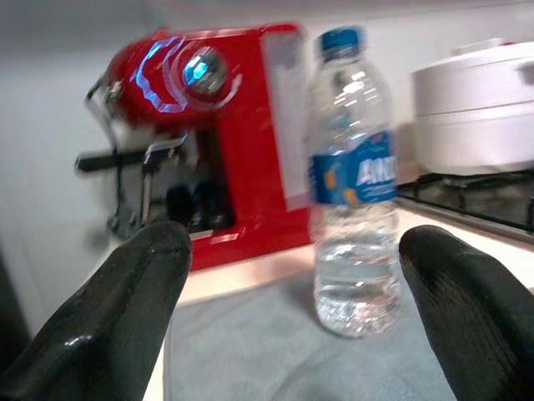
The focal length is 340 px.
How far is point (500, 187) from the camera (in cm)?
49.8
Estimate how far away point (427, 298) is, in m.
0.085
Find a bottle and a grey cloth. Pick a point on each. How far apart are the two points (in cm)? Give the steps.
Bottle: at (353, 216), depth ≈ 22.8 cm
Grey cloth: at (256, 344), depth ≈ 25.5 cm
Difference across the image ≈ 11.7 cm
Depth difference = 25.5 − 22.8 = 2.7 cm
Total distance = √(difference across the image² + depth difference²) = √(11.7² + 2.7²) = 12.0 cm
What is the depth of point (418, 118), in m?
0.548
